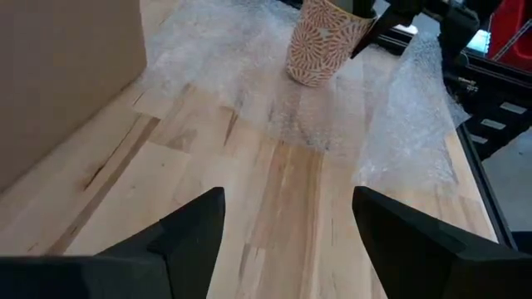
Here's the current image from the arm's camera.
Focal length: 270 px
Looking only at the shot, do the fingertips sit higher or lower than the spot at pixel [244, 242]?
Higher
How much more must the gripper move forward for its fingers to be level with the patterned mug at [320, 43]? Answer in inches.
Around 9.7 in
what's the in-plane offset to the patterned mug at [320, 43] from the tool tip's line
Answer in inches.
Right by 2.0 in; up by 2.7 in
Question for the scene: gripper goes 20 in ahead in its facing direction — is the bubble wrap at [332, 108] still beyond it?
No
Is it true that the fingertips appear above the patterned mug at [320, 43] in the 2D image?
No
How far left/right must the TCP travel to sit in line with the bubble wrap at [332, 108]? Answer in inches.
Right by 2.9 in
